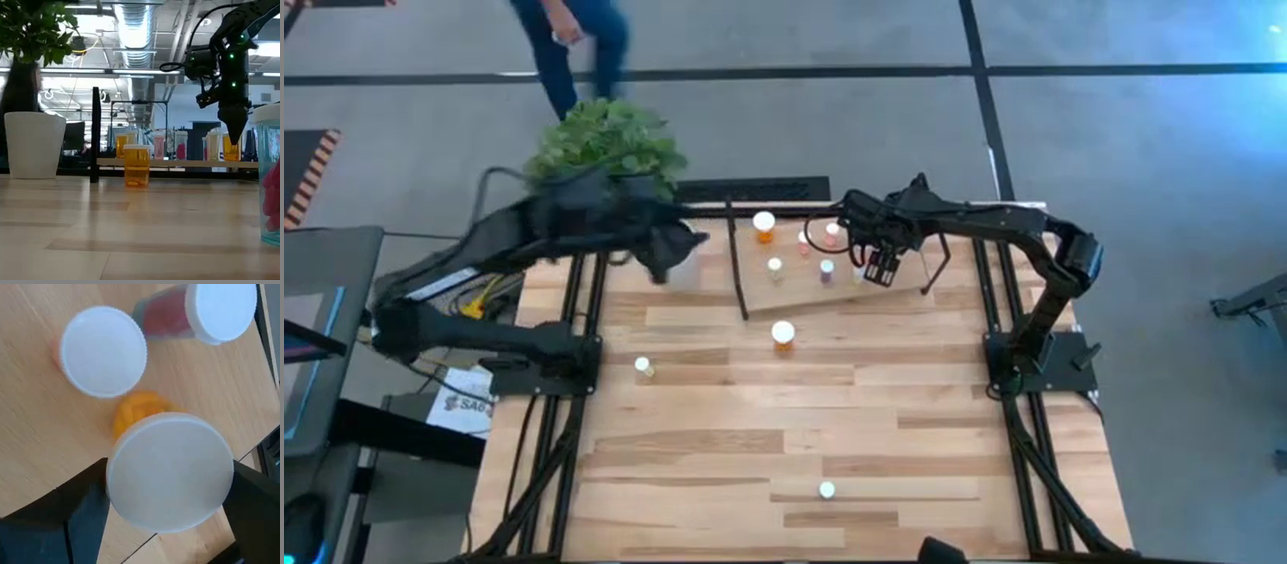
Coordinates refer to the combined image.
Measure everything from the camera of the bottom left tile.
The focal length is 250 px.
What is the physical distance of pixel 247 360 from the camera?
6.86 inches

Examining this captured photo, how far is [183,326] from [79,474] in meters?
0.069

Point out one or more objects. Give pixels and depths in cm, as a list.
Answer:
- orange bottle [167,474]: 8.6 cm

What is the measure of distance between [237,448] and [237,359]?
0.222 ft

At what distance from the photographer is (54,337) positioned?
12.2 centimetres

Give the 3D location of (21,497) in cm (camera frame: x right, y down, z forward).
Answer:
(-6.5, 4.0, 13.7)

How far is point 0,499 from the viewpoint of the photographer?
13.3 cm

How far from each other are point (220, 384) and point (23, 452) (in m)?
0.129

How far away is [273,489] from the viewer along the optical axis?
0.074 metres

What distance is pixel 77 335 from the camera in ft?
0.229

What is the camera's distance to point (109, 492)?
0.280 ft

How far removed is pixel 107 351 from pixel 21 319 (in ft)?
0.217

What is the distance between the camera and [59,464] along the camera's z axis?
140 mm

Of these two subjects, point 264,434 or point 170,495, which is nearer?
point 170,495

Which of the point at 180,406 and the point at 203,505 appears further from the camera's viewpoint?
the point at 180,406

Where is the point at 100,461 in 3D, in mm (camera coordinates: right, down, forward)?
(-16, 15, 102)

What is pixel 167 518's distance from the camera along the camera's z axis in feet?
0.295

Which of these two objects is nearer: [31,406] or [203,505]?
[203,505]
